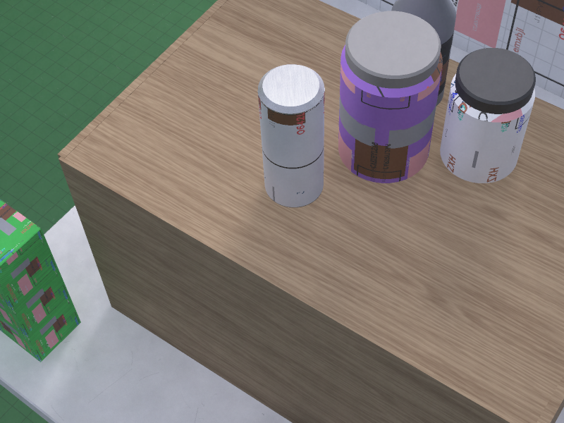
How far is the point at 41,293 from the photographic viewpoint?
1.000 metres

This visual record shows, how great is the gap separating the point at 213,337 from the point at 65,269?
261 mm

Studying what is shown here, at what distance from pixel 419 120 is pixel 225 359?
1.196 ft

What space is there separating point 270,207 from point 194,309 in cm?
16.8

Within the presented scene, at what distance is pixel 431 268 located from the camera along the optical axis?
0.800 meters

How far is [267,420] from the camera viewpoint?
1.022m

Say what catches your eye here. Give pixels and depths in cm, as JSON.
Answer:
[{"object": "can", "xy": [292, 134], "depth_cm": 75.3}]

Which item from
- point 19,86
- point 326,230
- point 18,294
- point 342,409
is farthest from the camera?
point 19,86

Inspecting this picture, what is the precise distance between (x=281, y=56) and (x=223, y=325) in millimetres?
275

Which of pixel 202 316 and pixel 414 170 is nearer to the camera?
pixel 414 170

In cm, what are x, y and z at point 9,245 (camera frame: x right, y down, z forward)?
(-26.8, 3.4, 92.8)

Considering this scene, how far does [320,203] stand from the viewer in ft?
2.765

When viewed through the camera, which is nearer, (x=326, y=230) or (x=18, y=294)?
(x=326, y=230)

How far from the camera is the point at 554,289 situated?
30.90 inches

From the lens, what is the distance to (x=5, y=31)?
2.536 m

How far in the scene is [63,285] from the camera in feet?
3.367

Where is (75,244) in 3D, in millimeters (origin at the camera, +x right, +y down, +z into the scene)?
(-255, 40, 1163)

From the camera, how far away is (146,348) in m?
1.077
